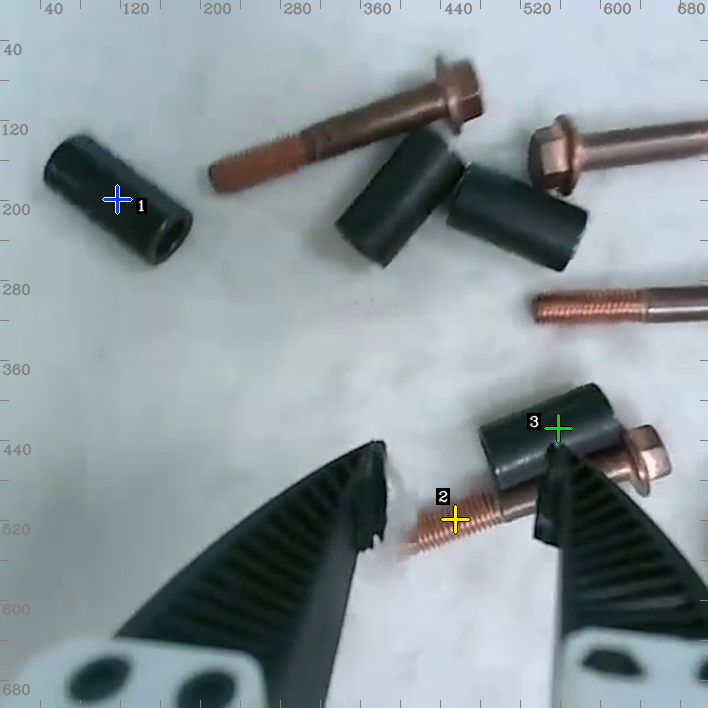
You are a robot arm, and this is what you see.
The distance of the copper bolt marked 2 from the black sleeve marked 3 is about 3.7 cm.
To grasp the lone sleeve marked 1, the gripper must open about 1.6 cm.
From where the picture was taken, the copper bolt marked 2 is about 17.8 cm away.
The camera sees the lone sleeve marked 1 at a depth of 16.4 cm.
